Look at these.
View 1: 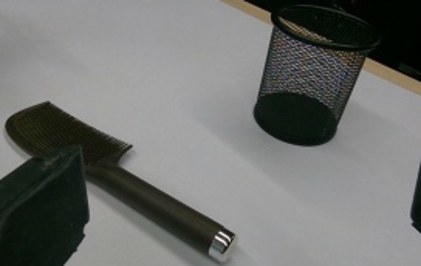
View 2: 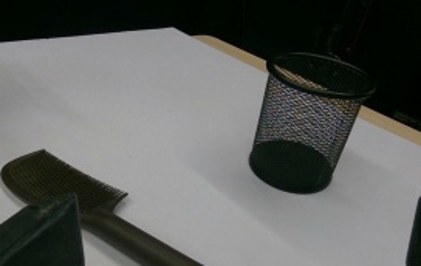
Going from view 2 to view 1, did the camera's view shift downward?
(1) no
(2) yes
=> (2) yes
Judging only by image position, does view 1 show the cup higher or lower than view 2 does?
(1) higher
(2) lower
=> (1) higher
